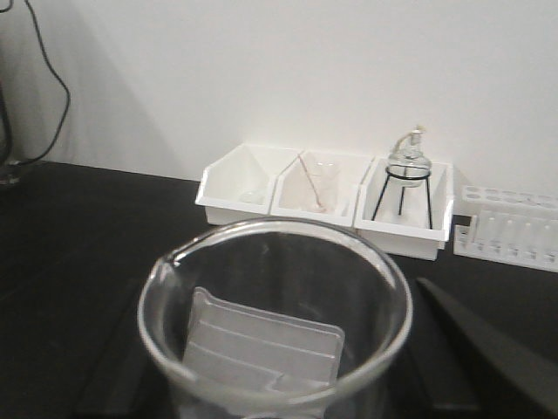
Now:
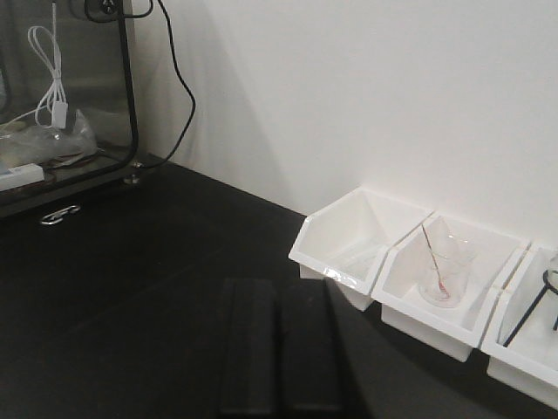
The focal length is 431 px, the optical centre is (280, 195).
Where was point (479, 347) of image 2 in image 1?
[352, 225]
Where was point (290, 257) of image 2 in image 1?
[197, 203]
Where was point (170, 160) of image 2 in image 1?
[47, 157]
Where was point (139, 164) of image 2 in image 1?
[16, 162]
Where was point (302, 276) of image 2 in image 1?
[209, 220]
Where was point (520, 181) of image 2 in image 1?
[359, 110]
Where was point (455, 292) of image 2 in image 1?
[329, 206]
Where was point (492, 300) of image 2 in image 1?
[355, 191]
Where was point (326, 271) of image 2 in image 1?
[230, 206]
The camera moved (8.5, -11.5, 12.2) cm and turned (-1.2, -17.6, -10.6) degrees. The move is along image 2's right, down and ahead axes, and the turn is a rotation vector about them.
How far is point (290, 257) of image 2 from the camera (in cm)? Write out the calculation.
Match in image 1: (197, 203)
Lens distortion: small
With the camera's turn undone = (197, 203) rotated by (1.2, 17.6, 10.6) degrees = (331, 191)
Disparity in y = 191 − 257 = -66 px
Pixels from centre = 191 − 195 = -4 px
Depth = (focal length × move down − pixels from centre × move ahead) ÷ disparity = (431 × (-11.5) − (-4) × 12.2) ÷ (-66) = (-4956.5 − (-48.8)) ÷ (-66) = -4907.7 ÷ (-66) = 74.4 cm
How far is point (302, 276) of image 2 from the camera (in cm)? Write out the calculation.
Match in image 1: (209, 220)
Lens distortion: small
With the camera's turn undone = (209, 220) rotated by (1.2, 17.6, 10.6) degrees = (339, 210)
Disparity in y = 210 − 276 = -66 px
Pixels from centre = 210 − 195 = 15 px
Depth = (focal length × move down − pixels from centre × move ahead) ÷ disparity = (431 × (-11.5) − 15 × 12.2) ÷ (-66) = (-4956.5 − 183) ÷ (-66) = -5139.5 ÷ (-66) = 77.9 cm
